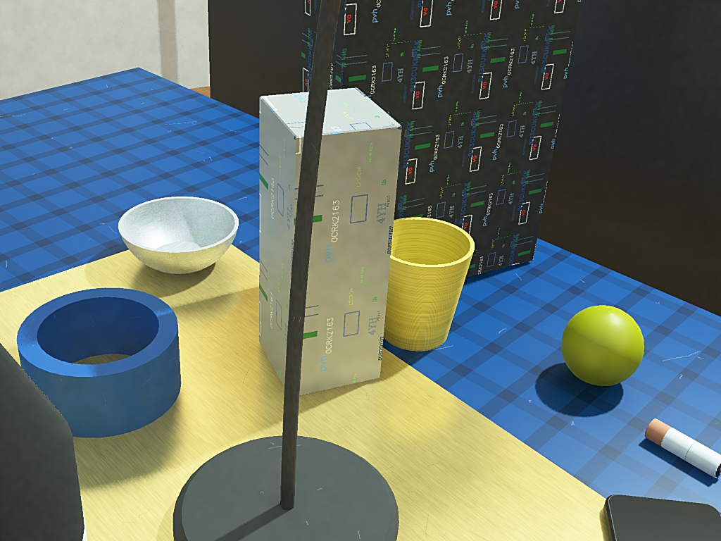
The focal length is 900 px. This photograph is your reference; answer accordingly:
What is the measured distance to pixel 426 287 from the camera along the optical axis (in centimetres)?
62.5

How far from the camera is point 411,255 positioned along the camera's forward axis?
0.685 meters

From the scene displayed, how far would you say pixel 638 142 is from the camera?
2.833 feet

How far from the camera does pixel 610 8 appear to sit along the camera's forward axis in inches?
32.86

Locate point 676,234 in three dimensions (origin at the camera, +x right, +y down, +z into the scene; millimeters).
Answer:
(307, -34, 870)

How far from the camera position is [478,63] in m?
0.650

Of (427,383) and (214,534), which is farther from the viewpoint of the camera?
(427,383)

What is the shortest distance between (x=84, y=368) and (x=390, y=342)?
0.749 feet

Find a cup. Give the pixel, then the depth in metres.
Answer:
[424,287], 0.625 metres

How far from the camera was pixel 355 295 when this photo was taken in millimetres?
583

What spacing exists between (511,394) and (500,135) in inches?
7.97

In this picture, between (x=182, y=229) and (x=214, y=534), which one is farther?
(x=182, y=229)

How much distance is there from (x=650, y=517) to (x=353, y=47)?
34.5 centimetres

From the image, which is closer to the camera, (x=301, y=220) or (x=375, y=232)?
(x=301, y=220)

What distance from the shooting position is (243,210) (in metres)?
0.840

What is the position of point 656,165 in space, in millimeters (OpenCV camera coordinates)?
(283, -101, 859)

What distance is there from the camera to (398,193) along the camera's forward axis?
2.202ft

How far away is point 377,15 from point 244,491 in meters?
0.313
